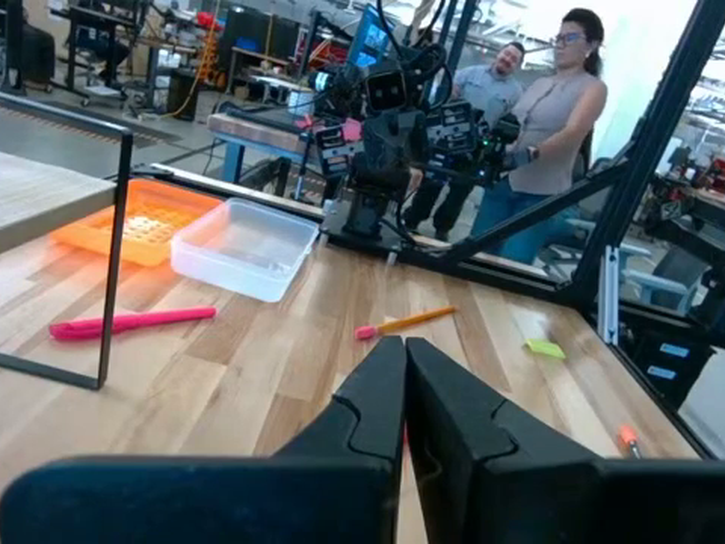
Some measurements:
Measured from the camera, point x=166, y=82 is 440.0 centimetres away.
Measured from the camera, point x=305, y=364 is 43.8 centimetres away.
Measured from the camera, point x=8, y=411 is 30.5 centimetres away.
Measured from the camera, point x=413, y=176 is 70.0 centimetres away.
